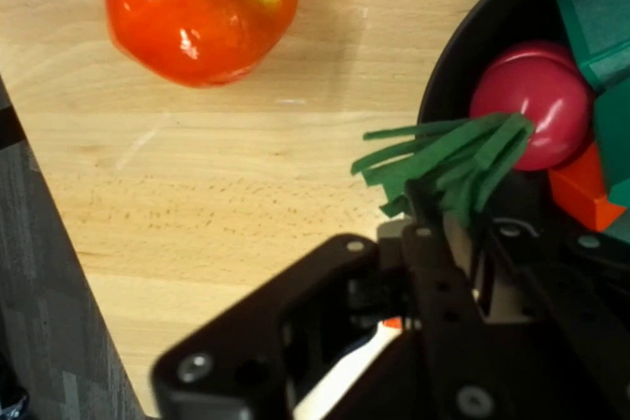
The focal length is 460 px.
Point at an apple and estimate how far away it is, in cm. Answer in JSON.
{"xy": [199, 17], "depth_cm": 17.4}
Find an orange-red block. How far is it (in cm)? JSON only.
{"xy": [577, 178], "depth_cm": 19.2}
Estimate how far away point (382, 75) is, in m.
0.242
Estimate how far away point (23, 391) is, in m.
1.976
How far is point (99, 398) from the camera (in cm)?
191.4
